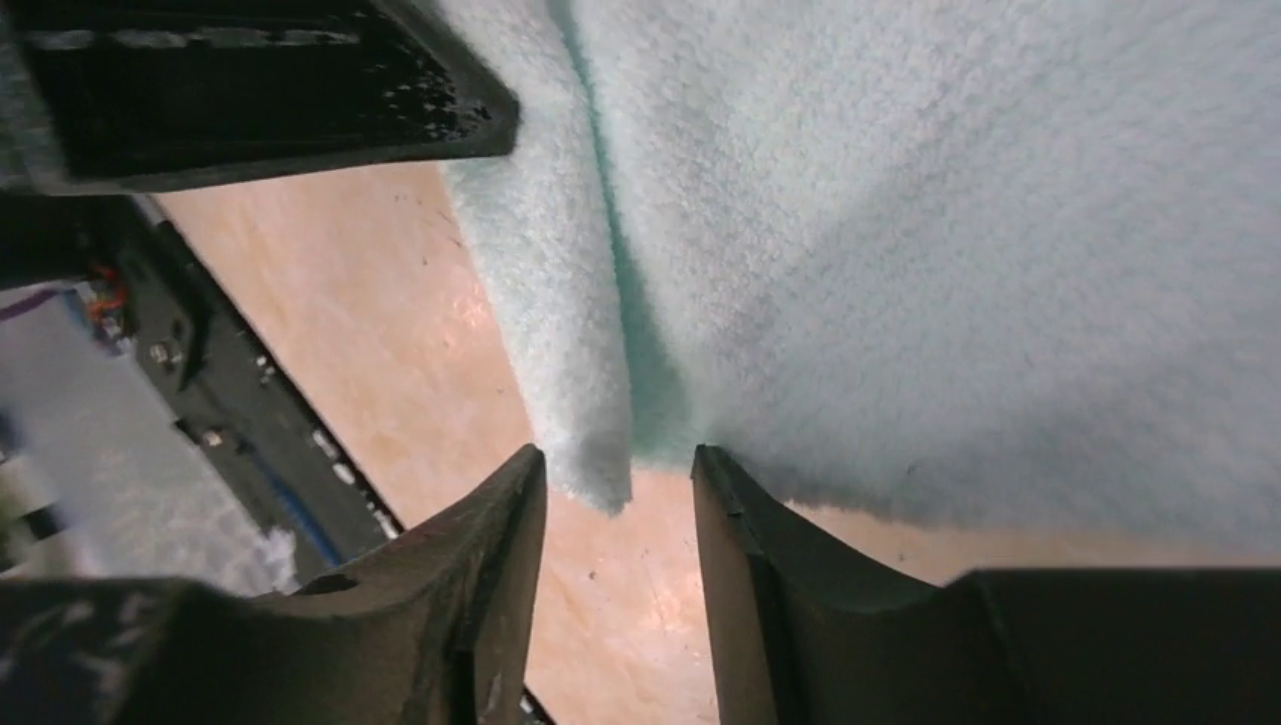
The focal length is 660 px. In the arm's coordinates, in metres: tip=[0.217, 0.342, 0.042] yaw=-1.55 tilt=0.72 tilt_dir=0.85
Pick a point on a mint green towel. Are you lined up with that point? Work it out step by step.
Mint green towel: pixel (937, 227)
Where the gripper would land if lowered vertically: (689, 405)
Gap right in the image: about 0.053 m
Gap up in the image: about 0.054 m
Image right, in the arm's axes = (cos(yaw), sin(yaw)) = (cos(-1.55), sin(-1.55)) = (0.021, -1.000)
Image up, in the arm's axes = (-sin(yaw), cos(yaw)) = (1.000, 0.021)
Move = gap right * image right + gap up * image up = 0.053 * (0.021, -1.000) + 0.054 * (1.000, 0.021) = (0.055, -0.052) m
New position = tip + move = (0.217, 0.342) + (0.055, -0.052) = (0.272, 0.290) m
Length of the move = sqrt(0.055^2 + (-0.052)^2) = 0.076 m
Lined up (within 0.02 m)? 0.076 >= 0.02, so no
